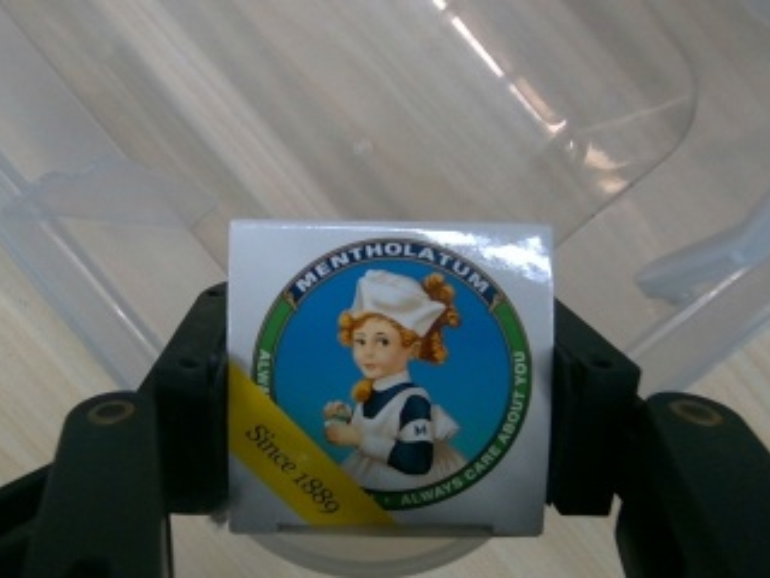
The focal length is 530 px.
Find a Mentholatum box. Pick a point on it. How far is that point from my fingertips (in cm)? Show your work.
Where the fingertips would meet: at (367, 319), depth ≈ 11.2 cm
Mentholatum box: at (393, 314), depth ≈ 7.8 cm
Forward = object depth - fingertip depth = 7.8 - 11.2 = -3.4 cm
Right of the fingertips ≈ 0.1 cm
Down from the fingertips ≈ -0.3 cm
Distance = sqrt(forward^2 + right^2 + down^2) = sqrt((-3.4)^2 + 0.1^2 + (-0.3)^2) = 3.4 cm
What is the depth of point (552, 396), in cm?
7.8
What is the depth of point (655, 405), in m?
0.07
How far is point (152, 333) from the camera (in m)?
0.20
